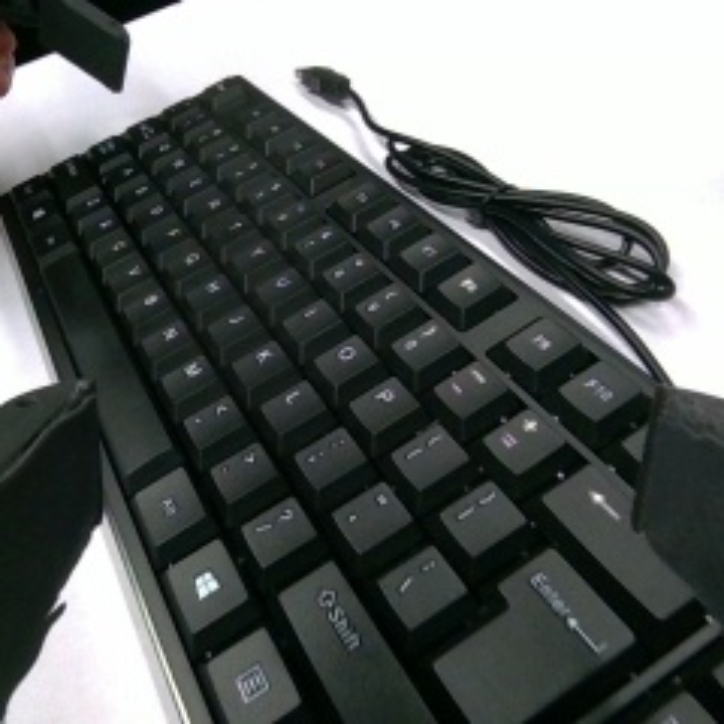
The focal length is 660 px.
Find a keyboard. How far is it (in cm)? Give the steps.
Position in the image: (375, 417)
Endpoints: (123, 554), (621, 352)
Span in pixels = sqrt((621 - 123)**2 + (554 - 352)**2) = 537 px
Physical span ~ 13.1 cm
Distance from the camera = focal length * physical span / span in pixels = 660 * 13.1 / 537 = 16.1 cm
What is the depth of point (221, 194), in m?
0.245
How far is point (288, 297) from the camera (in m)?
0.198
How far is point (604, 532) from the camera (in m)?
0.130
